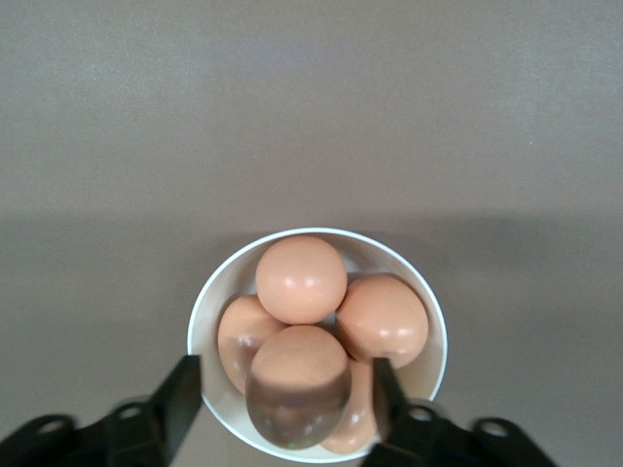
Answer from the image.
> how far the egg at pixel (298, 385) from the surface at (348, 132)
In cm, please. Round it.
12 cm
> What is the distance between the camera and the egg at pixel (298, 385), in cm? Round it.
14 cm
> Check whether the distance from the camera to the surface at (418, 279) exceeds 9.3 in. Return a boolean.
False
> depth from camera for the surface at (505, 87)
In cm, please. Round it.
19 cm
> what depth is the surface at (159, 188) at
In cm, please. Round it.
20 cm
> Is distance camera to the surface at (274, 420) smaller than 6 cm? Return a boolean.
False
